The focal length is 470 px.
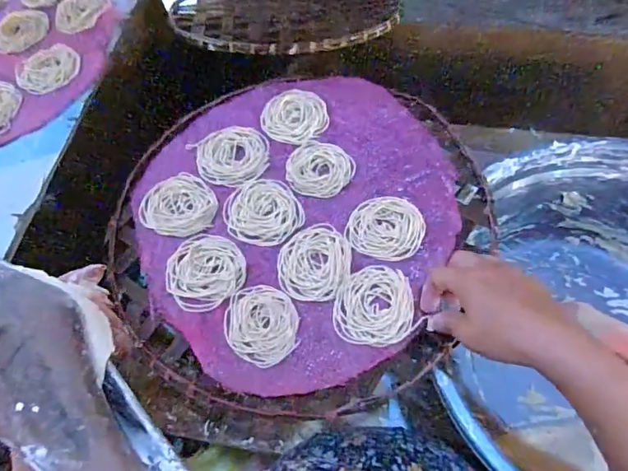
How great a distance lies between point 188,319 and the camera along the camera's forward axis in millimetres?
439

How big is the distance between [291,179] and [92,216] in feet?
0.694

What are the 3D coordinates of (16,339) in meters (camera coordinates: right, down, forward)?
(-0.140, 0.049, 0.221)

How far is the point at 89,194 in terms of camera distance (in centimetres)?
49.9

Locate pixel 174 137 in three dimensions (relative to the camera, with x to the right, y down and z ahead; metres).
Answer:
(-0.161, -0.113, 0.543)

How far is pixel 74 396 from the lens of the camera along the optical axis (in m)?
0.216

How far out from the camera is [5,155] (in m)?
0.516

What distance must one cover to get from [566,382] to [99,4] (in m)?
0.675

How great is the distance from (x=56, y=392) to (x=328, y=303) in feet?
0.848

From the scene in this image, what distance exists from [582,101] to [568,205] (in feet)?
0.991

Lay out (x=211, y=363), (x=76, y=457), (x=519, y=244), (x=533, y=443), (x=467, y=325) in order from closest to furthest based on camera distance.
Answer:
1. (x=76, y=457)
2. (x=467, y=325)
3. (x=211, y=363)
4. (x=533, y=443)
5. (x=519, y=244)

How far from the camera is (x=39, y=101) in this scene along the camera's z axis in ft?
1.807

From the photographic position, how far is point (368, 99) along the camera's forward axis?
1.800ft

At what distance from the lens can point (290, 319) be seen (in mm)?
431

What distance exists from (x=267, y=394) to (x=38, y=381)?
0.718 feet

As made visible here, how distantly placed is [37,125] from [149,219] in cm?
18.7

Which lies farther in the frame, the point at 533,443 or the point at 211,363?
the point at 533,443

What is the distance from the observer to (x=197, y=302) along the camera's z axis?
0.444 meters

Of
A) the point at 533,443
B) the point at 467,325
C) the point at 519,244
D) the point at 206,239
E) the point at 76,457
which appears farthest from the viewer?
the point at 519,244

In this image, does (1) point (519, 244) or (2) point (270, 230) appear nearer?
(2) point (270, 230)

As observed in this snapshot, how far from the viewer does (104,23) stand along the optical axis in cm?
59.9

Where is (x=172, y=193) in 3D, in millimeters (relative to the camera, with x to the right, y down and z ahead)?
(-152, -45, 503)

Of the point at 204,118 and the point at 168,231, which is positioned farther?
the point at 204,118
